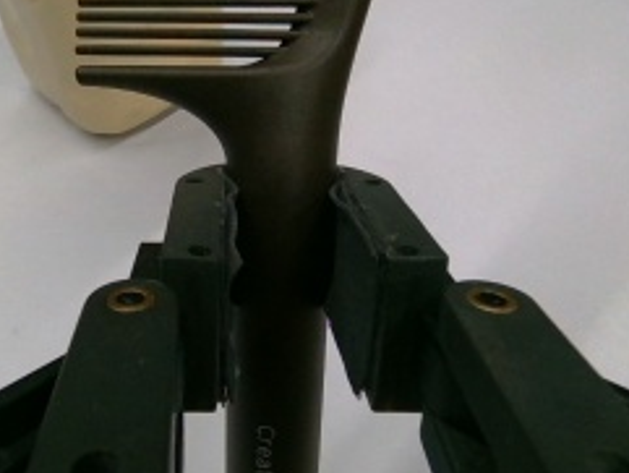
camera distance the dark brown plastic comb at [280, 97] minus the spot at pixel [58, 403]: 3.7 cm
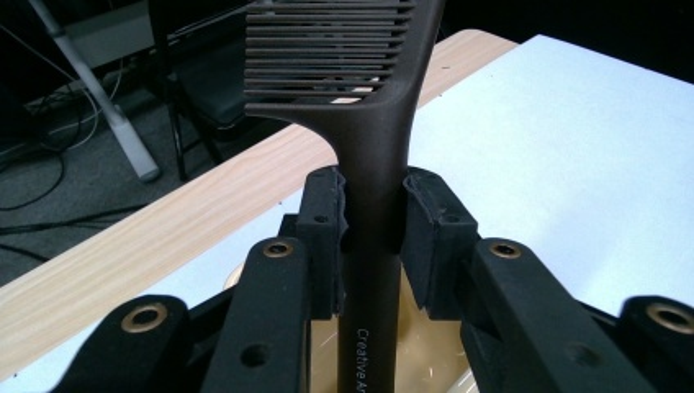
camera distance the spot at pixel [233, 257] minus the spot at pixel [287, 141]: -10.2 cm
